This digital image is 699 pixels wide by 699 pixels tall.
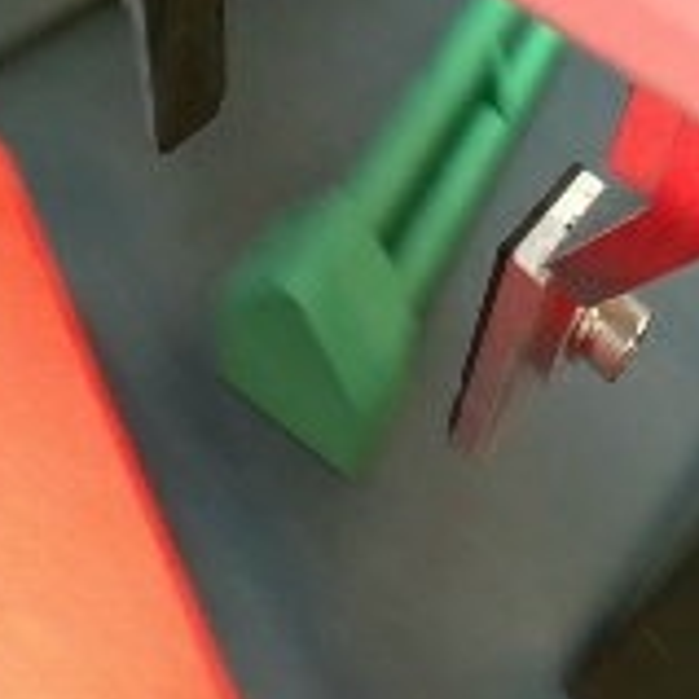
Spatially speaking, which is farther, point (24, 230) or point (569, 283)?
point (24, 230)

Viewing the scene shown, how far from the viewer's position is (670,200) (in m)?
0.09

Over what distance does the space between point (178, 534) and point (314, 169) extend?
0.312ft

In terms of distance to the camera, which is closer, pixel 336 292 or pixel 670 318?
pixel 336 292

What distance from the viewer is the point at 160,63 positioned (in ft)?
0.47

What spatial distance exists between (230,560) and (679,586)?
88 millimetres

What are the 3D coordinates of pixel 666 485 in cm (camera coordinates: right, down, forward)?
(7.5, 2.5, 17.2)

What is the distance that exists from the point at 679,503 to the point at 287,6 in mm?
170

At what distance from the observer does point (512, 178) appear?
0.21 meters

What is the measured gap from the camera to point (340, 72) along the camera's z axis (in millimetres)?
229

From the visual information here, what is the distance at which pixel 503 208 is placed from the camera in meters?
0.21

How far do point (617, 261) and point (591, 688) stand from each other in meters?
0.07

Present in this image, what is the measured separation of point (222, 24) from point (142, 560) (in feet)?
0.32

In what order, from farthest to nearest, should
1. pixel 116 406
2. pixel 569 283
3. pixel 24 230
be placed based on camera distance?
pixel 116 406, pixel 24 230, pixel 569 283

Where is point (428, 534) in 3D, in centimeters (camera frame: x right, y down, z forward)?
(1.8, 3.2, 15.9)

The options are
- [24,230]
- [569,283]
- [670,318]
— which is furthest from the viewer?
[670,318]

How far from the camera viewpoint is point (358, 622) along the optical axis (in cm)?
14.8

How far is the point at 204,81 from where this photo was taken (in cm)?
15.6

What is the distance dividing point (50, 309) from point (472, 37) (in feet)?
0.42

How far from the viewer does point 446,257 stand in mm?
186

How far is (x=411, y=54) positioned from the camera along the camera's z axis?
0.24 m

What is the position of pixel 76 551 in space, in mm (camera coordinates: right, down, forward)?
(-40, 22, 97)

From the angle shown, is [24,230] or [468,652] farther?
[468,652]
